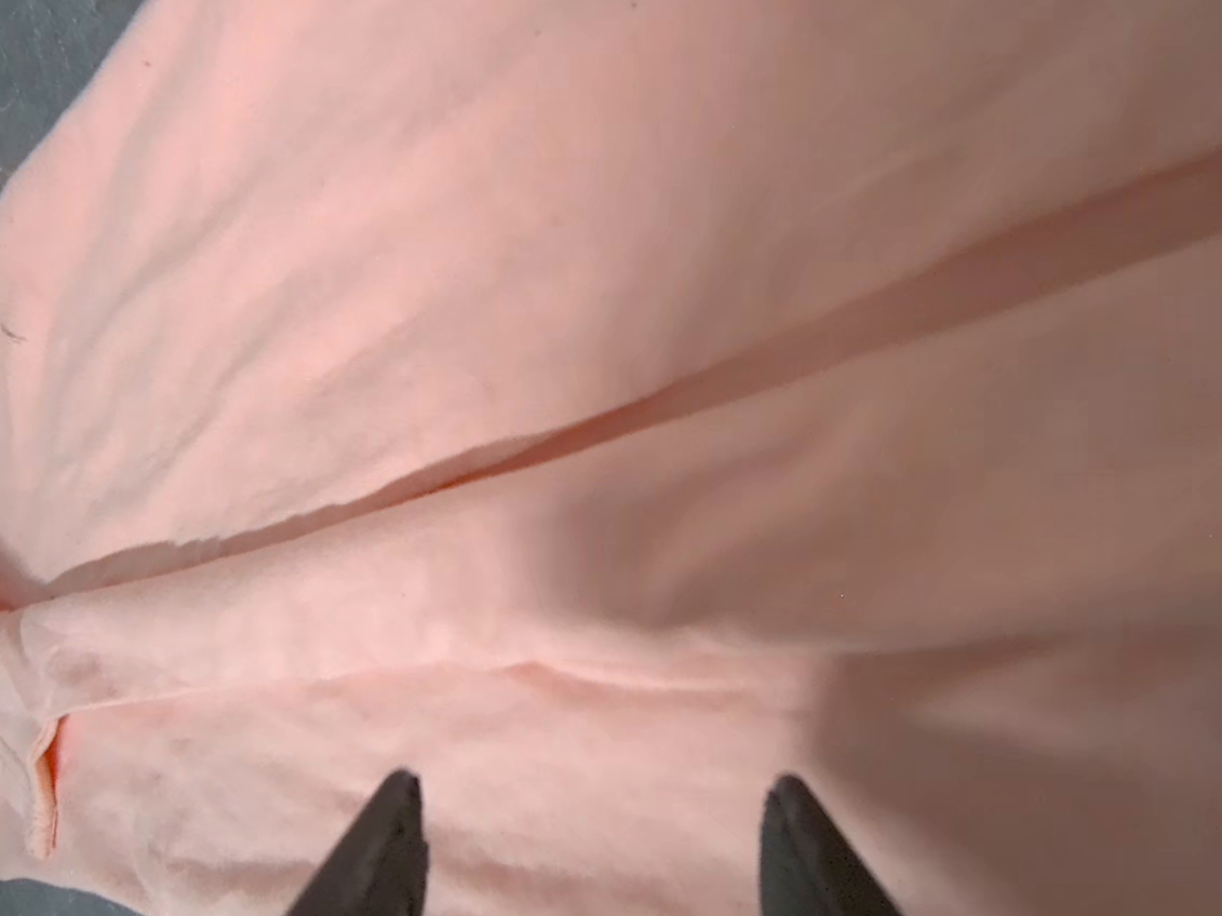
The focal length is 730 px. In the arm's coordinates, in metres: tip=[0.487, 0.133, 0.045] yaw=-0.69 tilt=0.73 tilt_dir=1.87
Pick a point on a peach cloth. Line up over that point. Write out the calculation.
Peach cloth: at (844, 263)
Spot straight below the gripper: (698, 709)
Error right in the image ≈ 0.023 m
Error up in the image ≈ 0.067 m
Image right, in the arm's axes = (cos(yaw), sin(yaw)) = (cos(-0.69), sin(-0.69)) = (0.771, -0.637)
Image up, in the arm's axes = (-sin(yaw), cos(yaw)) = (0.637, 0.771)
Move = error right * image right + error up * image up = 0.023 * (0.771, -0.637) + 0.067 * (0.637, 0.771) = (0.060, 0.037) m
Target = tip + move = (0.487, 0.133) + (0.060, 0.037) = (0.547, 0.170) m
Distance to move = sqrt(0.060^2 + 0.037^2) = 0.070 m
Lined up already (within 0.02 m)? 0.070 >= 0.02, so no
